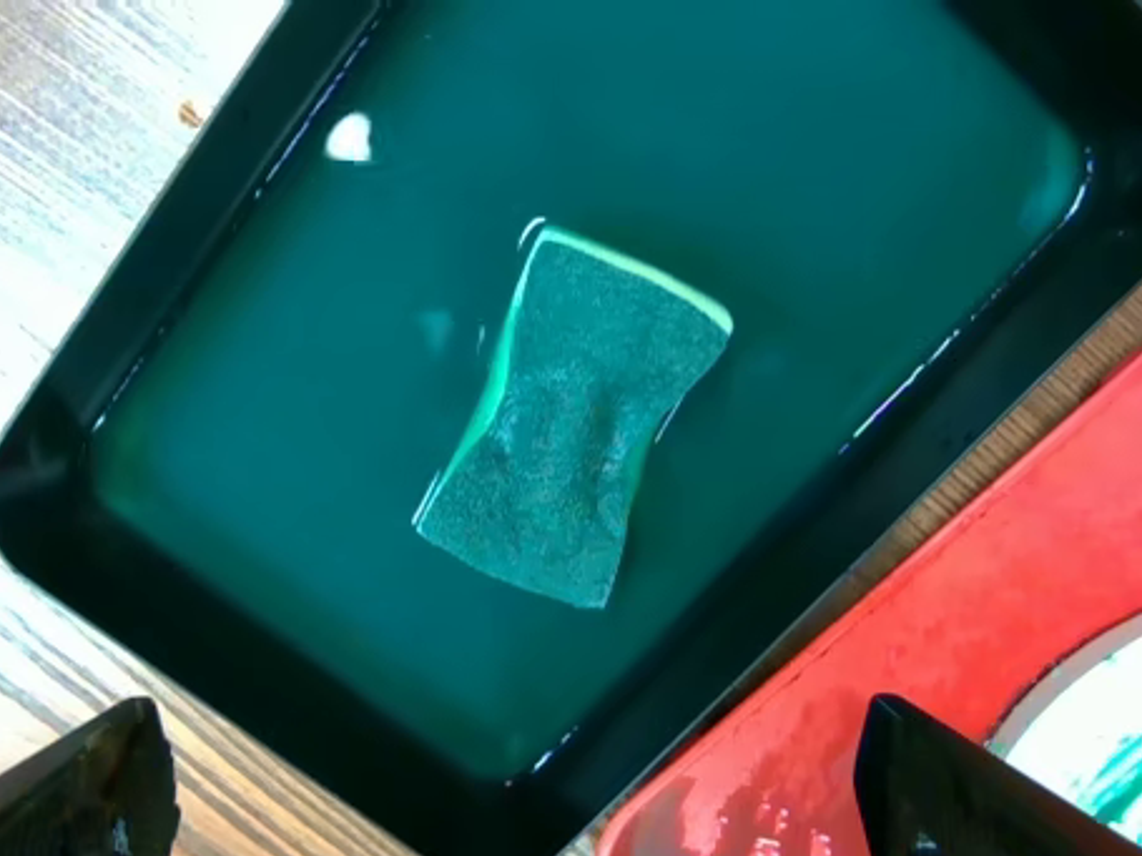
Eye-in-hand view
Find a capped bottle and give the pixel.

I don't see any capped bottle in this image.

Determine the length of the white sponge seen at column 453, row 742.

I don't see the white sponge anywhere in the frame.

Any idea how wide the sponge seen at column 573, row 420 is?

In reality, the sponge seen at column 573, row 420 is 1.9 inches wide.

